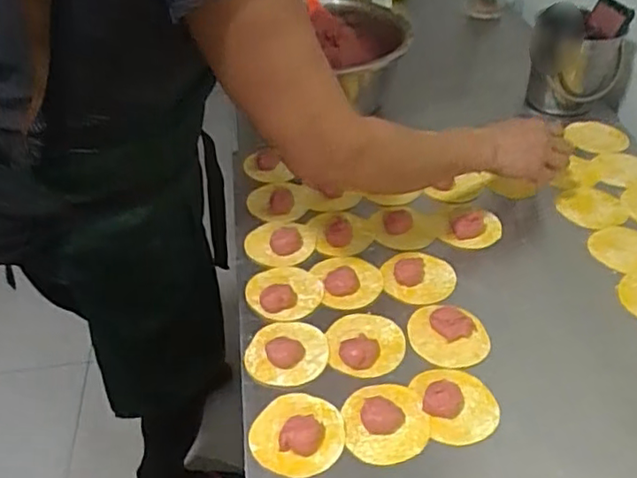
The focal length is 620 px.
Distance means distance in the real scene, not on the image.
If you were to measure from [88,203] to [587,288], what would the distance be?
55.6 cm

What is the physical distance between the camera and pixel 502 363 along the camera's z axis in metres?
0.640

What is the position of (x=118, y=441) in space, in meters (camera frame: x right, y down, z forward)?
(-0.547, 0.554, 1.702)

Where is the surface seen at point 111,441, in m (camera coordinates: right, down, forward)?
(-0.569, 0.555, 1.703)

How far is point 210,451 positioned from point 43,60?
3.560 feet

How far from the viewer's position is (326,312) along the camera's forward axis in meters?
0.682

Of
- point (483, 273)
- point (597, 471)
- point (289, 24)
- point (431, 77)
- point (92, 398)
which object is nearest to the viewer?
point (289, 24)

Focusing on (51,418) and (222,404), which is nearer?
(222,404)

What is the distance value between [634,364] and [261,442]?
38.3 cm

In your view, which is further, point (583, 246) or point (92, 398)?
point (92, 398)

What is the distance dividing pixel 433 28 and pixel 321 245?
1.854ft

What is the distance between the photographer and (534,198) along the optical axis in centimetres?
81.7

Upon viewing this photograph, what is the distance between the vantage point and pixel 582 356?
2.123 feet

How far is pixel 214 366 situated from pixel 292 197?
0.994 feet

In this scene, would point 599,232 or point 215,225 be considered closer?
point 599,232

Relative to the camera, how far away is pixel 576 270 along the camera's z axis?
0.724 m

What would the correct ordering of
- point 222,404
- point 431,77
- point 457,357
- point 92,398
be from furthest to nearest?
point 92,398 → point 222,404 → point 431,77 → point 457,357

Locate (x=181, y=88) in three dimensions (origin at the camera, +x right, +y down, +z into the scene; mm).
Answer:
(-148, -162, 671)

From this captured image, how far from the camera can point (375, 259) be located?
0.753 m

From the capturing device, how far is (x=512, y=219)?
804mm

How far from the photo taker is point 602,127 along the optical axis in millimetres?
890

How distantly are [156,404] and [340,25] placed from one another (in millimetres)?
645

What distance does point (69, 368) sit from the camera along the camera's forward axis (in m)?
1.626
